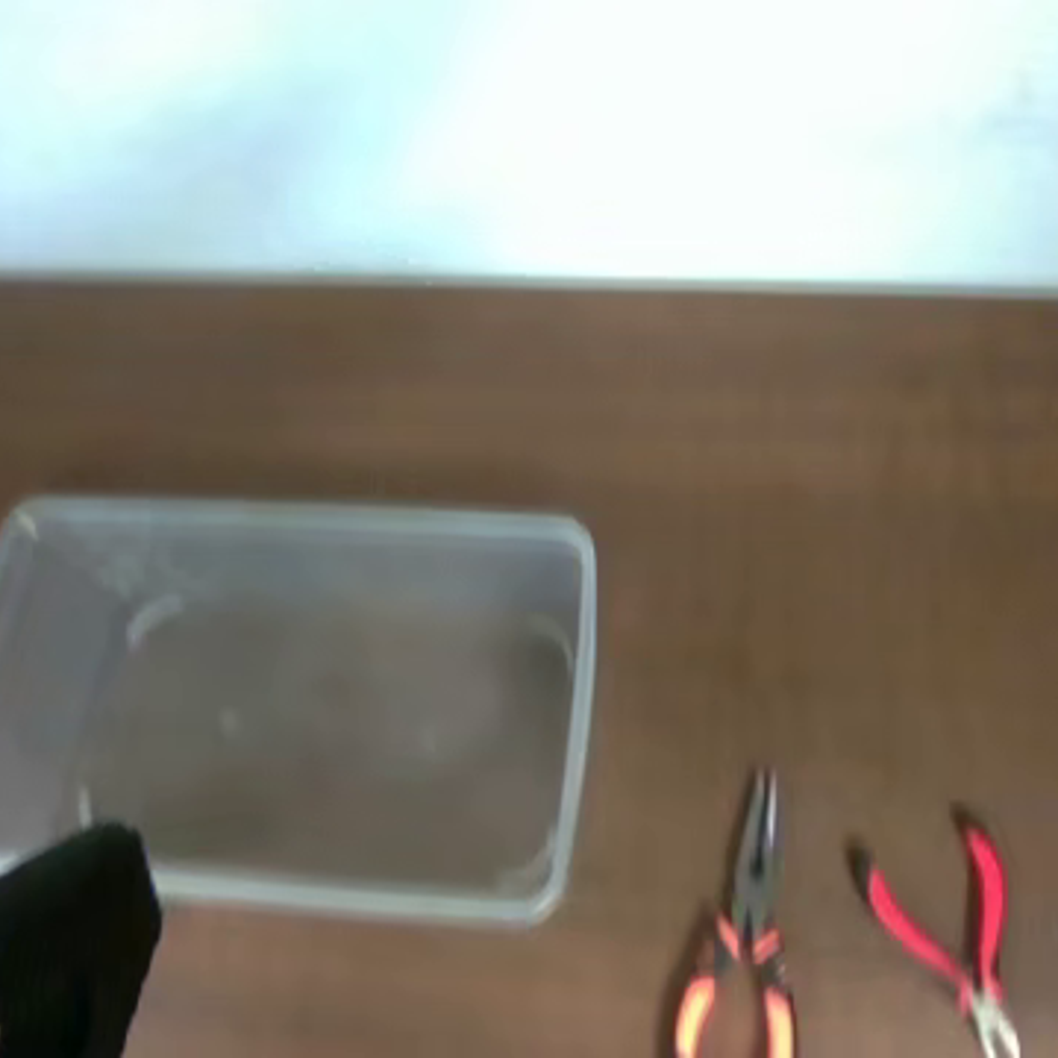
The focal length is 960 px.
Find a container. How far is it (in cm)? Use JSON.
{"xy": [277, 680], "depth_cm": 55.9}
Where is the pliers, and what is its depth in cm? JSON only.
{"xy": [742, 938], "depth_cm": 47.5}
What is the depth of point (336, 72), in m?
0.525
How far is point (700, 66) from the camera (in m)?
0.500
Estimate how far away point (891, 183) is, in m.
0.561
